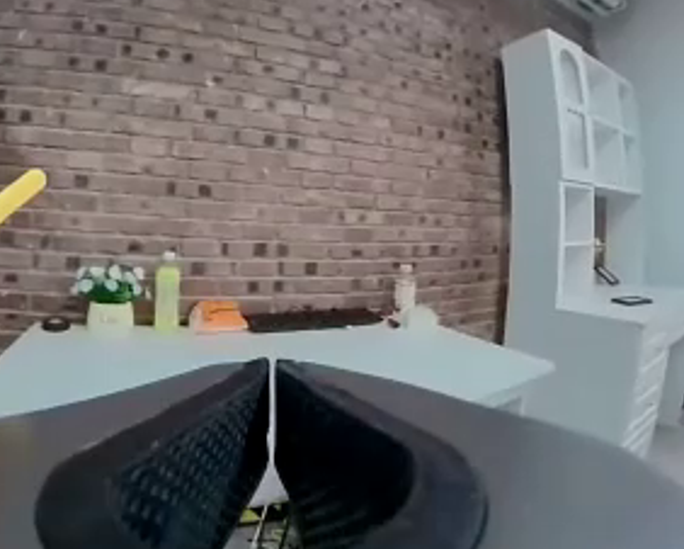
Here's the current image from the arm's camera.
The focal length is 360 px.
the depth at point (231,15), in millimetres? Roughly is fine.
Around 946 mm
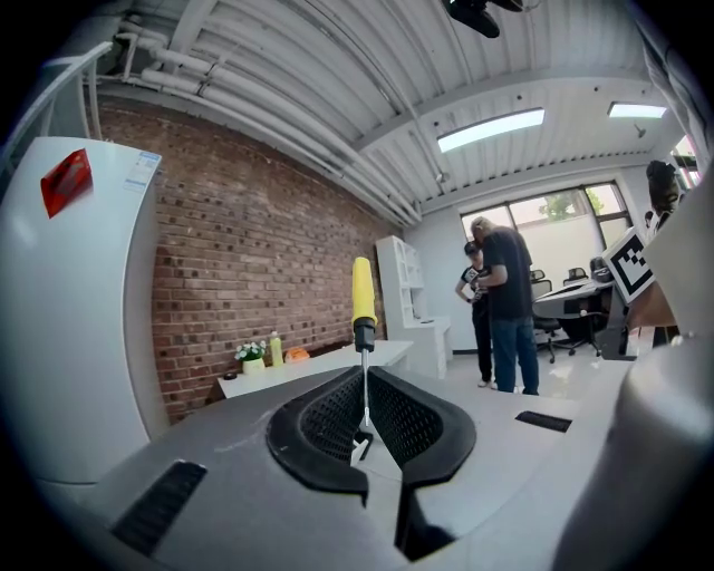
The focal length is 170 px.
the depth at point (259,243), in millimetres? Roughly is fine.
Around 1044 mm
